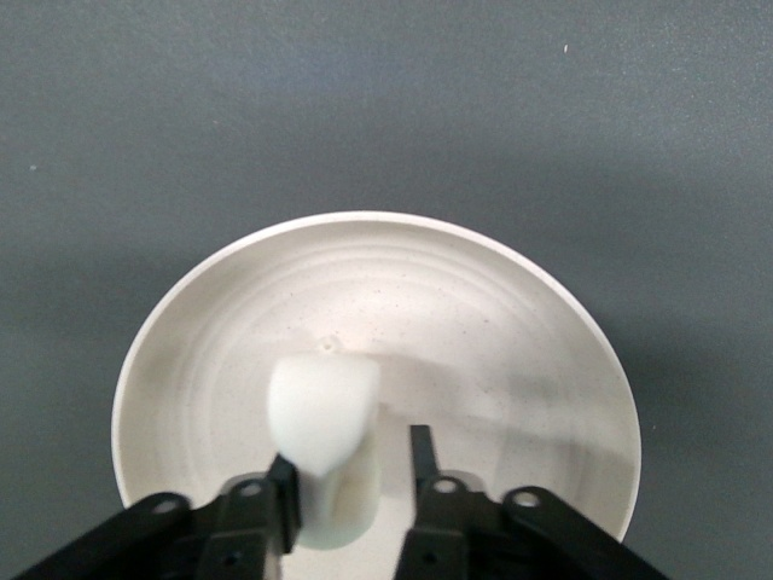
In the camera picture, the vertical way to aim at the plate @ (492, 357) is up.
Horizontally, the plate @ (492, 357) is offset from the gripper to the right.
Ignoring sideways offset, the plate @ (492, 357) is ahead of the fingertips along the gripper's axis by 2.2 cm.
